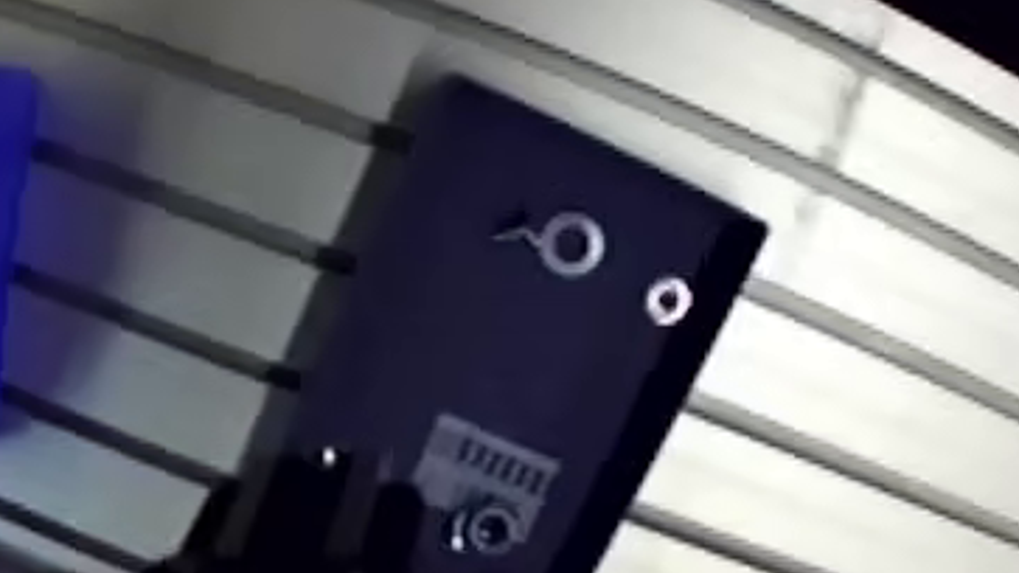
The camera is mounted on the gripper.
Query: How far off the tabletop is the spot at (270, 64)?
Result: 0.0cm
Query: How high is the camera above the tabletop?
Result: 40.0cm
